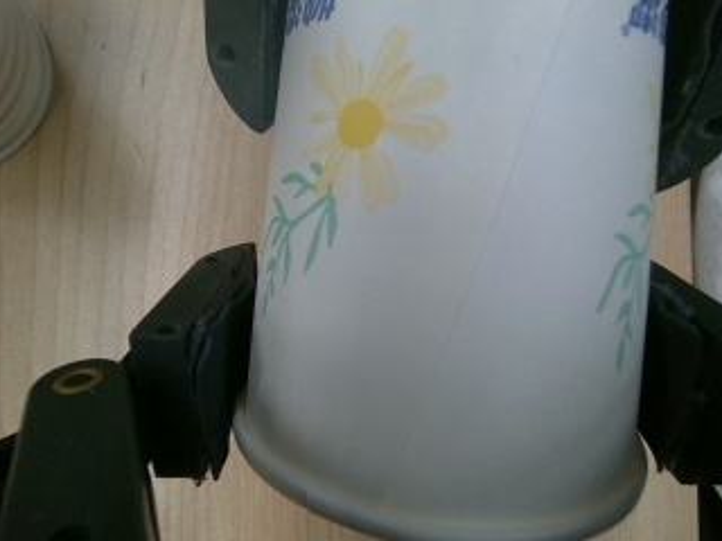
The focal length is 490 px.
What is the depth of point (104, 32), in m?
0.167
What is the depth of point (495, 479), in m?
0.054
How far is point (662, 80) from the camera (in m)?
0.063
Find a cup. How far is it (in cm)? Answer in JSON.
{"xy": [456, 260], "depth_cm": 5.2}
